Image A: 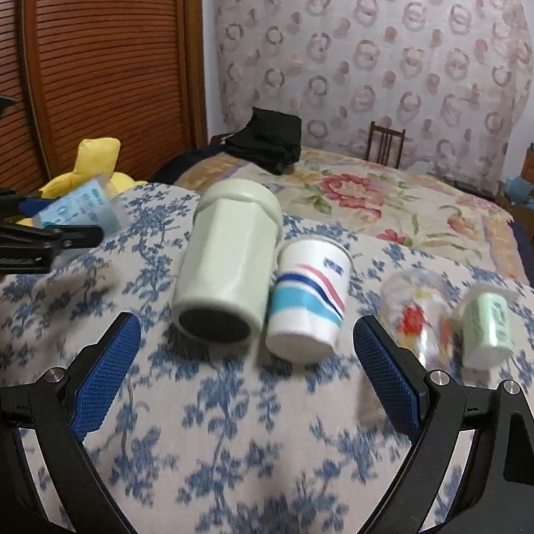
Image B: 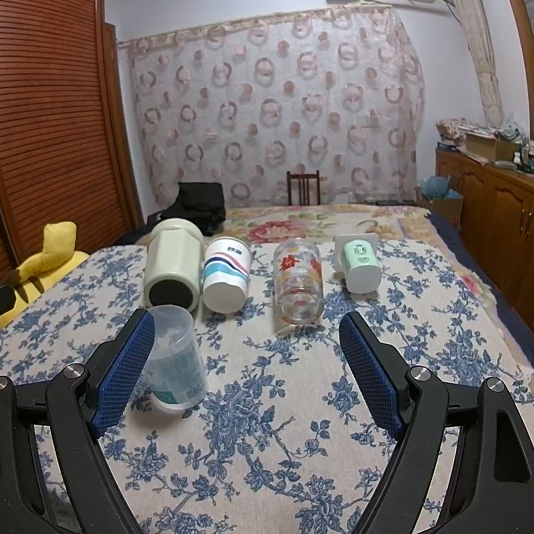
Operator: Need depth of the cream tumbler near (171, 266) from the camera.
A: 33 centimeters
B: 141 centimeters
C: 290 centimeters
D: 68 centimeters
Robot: A
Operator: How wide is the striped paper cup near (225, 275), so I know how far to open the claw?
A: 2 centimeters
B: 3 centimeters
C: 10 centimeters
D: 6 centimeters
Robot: D
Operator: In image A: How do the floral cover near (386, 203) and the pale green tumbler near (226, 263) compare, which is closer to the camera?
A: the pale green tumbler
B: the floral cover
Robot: A
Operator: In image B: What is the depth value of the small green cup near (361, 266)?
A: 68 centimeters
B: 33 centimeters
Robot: B
